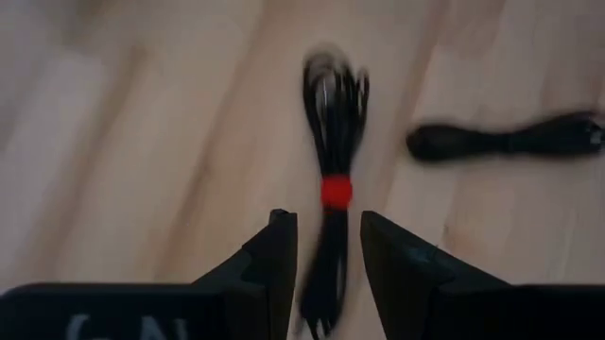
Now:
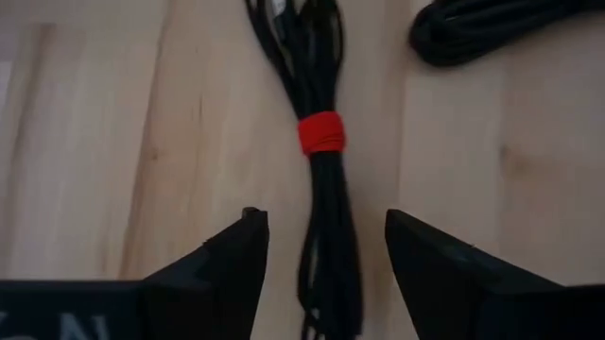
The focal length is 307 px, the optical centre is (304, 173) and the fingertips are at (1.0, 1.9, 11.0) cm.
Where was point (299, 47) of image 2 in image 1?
[335, 126]
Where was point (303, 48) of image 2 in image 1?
[338, 128]
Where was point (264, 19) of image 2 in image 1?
[314, 98]
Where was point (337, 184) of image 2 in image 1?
[342, 231]
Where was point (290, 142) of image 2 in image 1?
[311, 194]
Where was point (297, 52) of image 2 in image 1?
[333, 129]
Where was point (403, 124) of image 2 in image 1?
[389, 197]
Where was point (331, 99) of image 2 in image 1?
[347, 168]
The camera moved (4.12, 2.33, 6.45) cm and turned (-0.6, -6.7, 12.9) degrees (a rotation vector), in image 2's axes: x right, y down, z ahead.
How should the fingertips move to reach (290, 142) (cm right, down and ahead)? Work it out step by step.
Same point in image 1: (311, 194)
Lens distortion: small
With the camera's turn undone = (311, 194) rotated by (0.6, 6.7, -12.9) degrees = (351, 185)
Shift in x = 351 − 290 = 61 px
Pixels from centre = 351 − 304 = 47 px
Depth = (focal length × move right − pixels from centre × move ahead) ÷ shift = (307 × 4.12 − 47 × 6.45) ÷ 61 = (1264.84 − 303.15) ÷ 61 = 961.69 ÷ 61 = 15.8 cm
Right of the camera = (x − centre x) × depth ÷ focal length = (290 − 304) × 15.8 ÷ 307 = -0.7 cm
Down from the camera = (y − centre y) × depth ÷ focal length = (142 − 173) × 15.8 ÷ 307 = -1.6 cm
From the fingertips = (right, down, depth) − fingertips = (-0.7, -1.6, 15.8) − (1.0, 1.9, 11.0) = (-1.7, -3.5, 4.8) cm
Between the fingers? no
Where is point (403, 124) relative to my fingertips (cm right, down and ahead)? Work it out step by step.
Same point in image 1: (389, 197)
Lens distortion: small
With the camera's turn undone = (389, 197) rotated by (0.6, 6.7, -12.9) degrees = (432, 170)
Shift in y = 170 − 124 = 46 px
Pixels from centre = 170 − 173 = -3 px
Depth = (focal length × move down − pixels from centre × move ahead) ÷ shift = (307 × 2.33 − (-3) × 6.45) ÷ 46 = (715.31 − (-19.35)) ÷ 46 = 734.66 ÷ 46 = 16.0 cm
Right of the camera = (x − centre x) × depth ÷ focal length = (403 − 304) × 16.0 ÷ 307 = 5.2 cm
Down from the camera = (y − centre y) × depth ÷ focal length = (124 − 173) × 16.0 ÷ 307 = -2.6 cm
From the fingertips = (right, down, depth) − fingertips = (5.2, -2.6, 16.0) − (1.0, 1.9, 11.0) = (4.2, -4.5, 5.0) cm
Between the fingers? no
